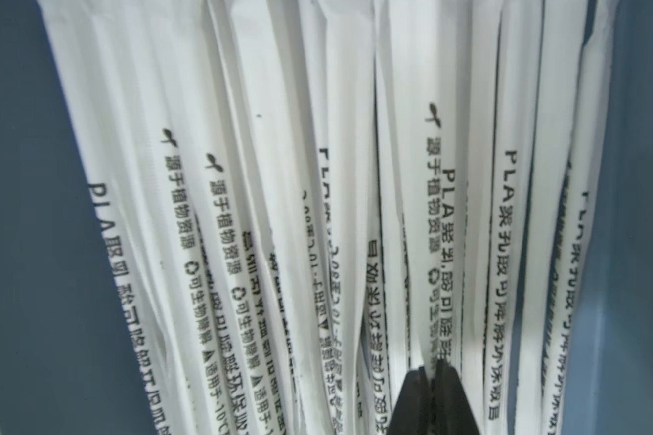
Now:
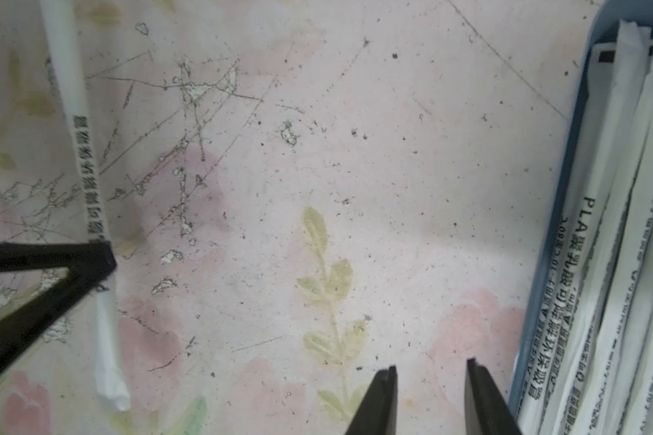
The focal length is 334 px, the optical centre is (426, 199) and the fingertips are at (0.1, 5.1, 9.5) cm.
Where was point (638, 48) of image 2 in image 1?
out of view
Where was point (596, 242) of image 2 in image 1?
[130, 239]
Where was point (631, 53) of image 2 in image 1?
out of view
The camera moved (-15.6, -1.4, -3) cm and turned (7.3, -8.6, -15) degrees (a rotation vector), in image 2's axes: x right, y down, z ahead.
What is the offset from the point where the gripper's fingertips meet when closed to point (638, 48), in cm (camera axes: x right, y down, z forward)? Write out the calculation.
In image 1: out of view, so can't triangulate
Estimated depth ≈ 13.9 cm
Right of the camera ≈ 8.9 cm
Down from the camera ≈ -5.9 cm
Offset = (right, down, depth) − fingertips = (8.9, -5.9, 13.9) − (0.1, 5.1, 9.5) = (8.8, -11.0, 4.4) cm
Between the fingers? no
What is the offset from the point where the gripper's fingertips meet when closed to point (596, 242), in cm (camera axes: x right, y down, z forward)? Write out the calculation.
In image 1: (130, 239)
Lens distortion: small
With the camera's turn undone = (130, 239) rotated by (-7.3, 8.6, 15) degrees = (202, 211)
Parallax in x = 202 − 596 = -394 px
Pixels from centre = 202 − 426 = -224 px
Depth = (focal length × move right − pixels from centre × move ahead) ÷ parallax = (334 × (-15.6) − (-224) × (-3)) ÷ (-394) = (-5210.4 − 672) ÷ (-394) = -5882.4 ÷ (-394) = 14.9 cm
Right of the camera = (x − centre x) × depth ÷ focal length = (596 − 426) × 14.9 ÷ 334 = 7.6 cm
Down from the camera = (y − centre y) × depth ÷ focal length = (242 − 199) × 14.9 ÷ 334 = 1.9 cm
Offset = (right, down, depth) − fingertips = (7.6, 1.9, 14.9) − (0.1, 5.1, 9.5) = (7.5, -3.2, 5.4) cm
Between the fingers? no
